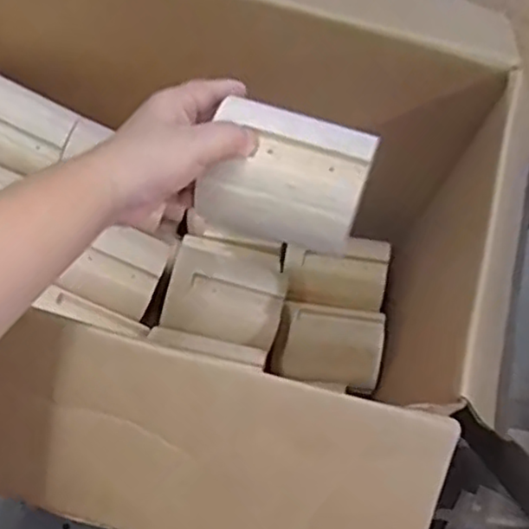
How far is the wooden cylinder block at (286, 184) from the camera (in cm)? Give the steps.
Opposite edges: (196, 182), (352, 227)
Physical size ~ 10.2 cm
Size in pixels = sqrt((352 - 196)**2 + (227 - 182)**2) = 162 px
Focal length ~ 680 px
Depth = focal length * physical size / size in pixels = 680 * 10.2 / 162 = 42.8 cm
